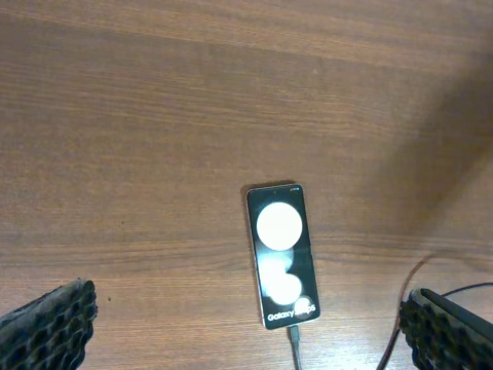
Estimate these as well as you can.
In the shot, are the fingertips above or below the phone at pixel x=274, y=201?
Below.
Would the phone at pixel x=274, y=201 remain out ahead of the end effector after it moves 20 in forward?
No.
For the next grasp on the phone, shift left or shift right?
Right.
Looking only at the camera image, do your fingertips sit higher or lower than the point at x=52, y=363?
Higher.
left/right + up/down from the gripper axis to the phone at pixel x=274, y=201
0.9 in to the right, then 4.8 in down.
